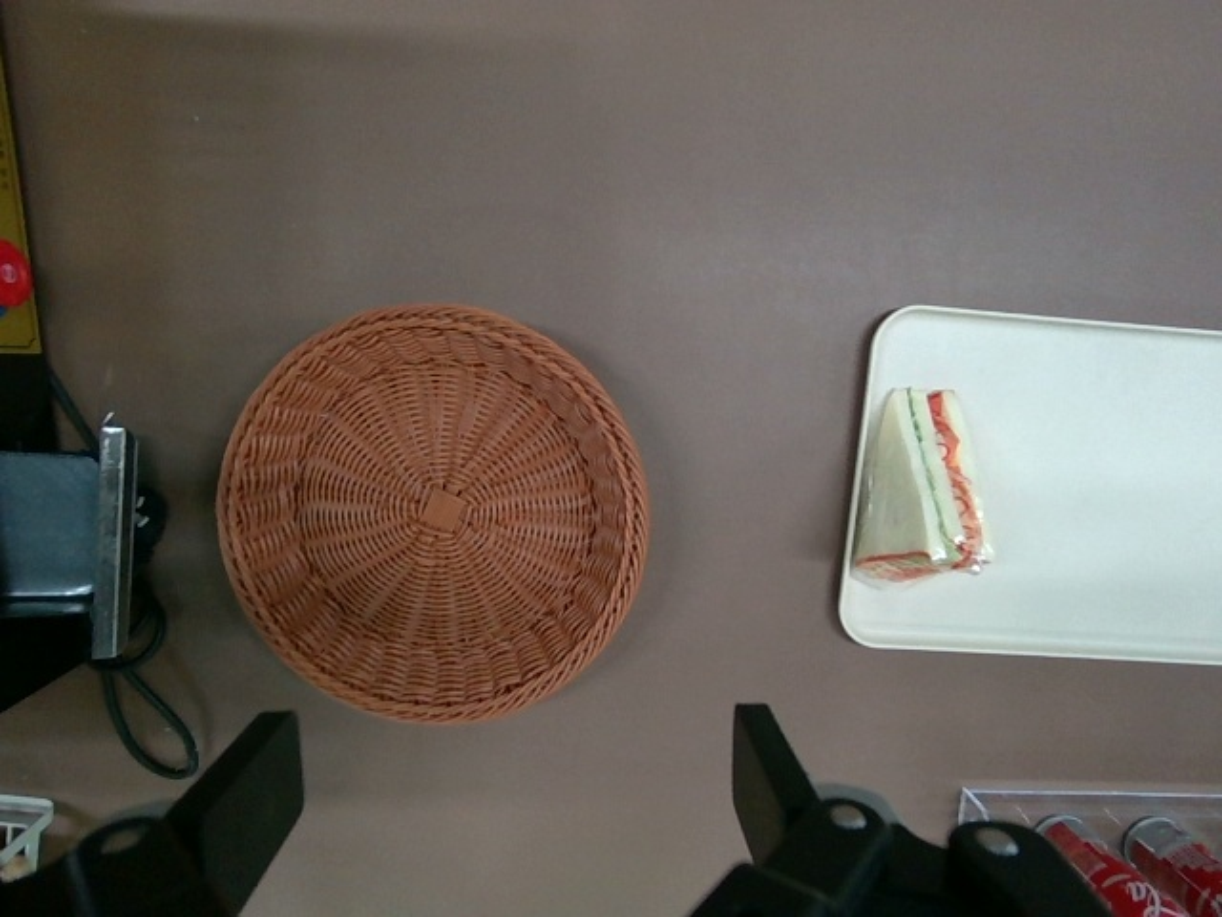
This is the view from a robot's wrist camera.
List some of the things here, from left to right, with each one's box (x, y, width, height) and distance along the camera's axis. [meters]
1. round wicker basket: [218, 306, 431, 416]; 0.545 m
2. white rectangular tray: [840, 306, 382, 359]; 0.576 m
3. wrapped sandwich: [852, 388, 141, 195]; 0.493 m

